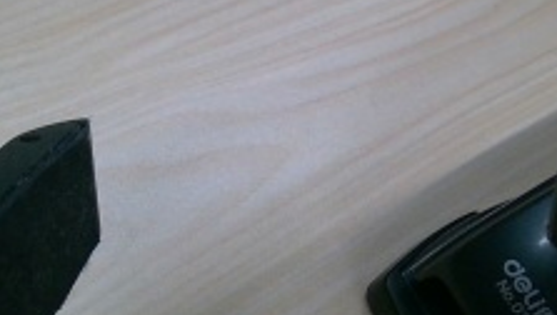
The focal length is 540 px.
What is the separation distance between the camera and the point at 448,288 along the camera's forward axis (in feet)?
0.48

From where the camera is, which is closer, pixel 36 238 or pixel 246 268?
pixel 36 238

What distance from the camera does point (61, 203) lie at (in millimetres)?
87

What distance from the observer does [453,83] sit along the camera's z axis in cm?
21.2

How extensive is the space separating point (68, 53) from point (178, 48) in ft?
0.13

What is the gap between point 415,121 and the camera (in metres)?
0.20

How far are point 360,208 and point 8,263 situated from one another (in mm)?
128

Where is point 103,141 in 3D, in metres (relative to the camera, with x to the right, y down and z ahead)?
(-0.057, -0.005, 0.179)

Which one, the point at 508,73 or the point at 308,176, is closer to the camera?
the point at 308,176

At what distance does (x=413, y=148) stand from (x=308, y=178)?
0.04 m

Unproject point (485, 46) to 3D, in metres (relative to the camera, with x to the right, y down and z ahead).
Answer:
(0.086, -0.046, 0.223)

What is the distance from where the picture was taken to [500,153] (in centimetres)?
20.1

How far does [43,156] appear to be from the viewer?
84mm

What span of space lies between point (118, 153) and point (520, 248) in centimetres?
12.3

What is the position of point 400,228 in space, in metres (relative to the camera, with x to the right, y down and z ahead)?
(0.041, 0.024, 0.182)

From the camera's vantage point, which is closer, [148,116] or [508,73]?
[148,116]

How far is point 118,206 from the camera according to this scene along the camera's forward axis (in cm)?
17.1

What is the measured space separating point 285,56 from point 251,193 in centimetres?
5.8

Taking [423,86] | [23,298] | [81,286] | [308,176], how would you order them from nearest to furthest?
[23,298] → [81,286] → [308,176] → [423,86]

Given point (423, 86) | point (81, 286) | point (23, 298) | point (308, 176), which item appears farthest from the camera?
point (423, 86)

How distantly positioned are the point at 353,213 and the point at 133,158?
0.245ft

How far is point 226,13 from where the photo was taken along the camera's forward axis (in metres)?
0.21

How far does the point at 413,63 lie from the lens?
0.21m
